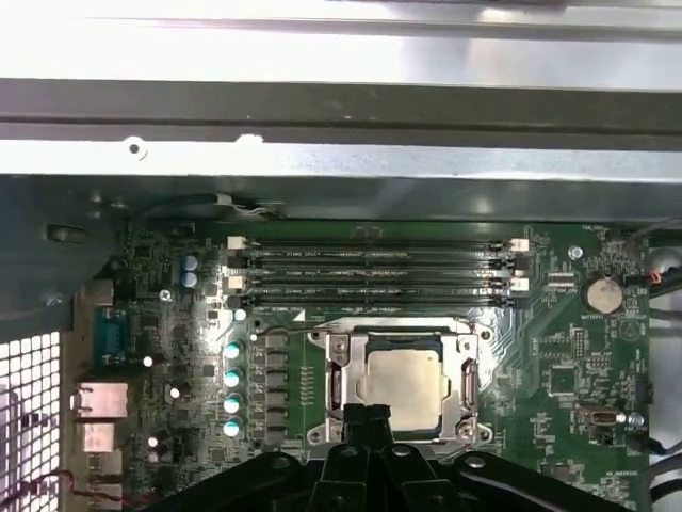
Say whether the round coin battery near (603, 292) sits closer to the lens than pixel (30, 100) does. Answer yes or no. no
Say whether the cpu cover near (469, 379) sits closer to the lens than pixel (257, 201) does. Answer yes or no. no
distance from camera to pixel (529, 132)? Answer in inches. approx. 3.4in
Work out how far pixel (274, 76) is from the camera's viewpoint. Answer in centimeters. approx. 25.9cm
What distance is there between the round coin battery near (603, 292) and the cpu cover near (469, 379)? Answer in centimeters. approx. 8.9cm
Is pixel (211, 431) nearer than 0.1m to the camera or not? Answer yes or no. no
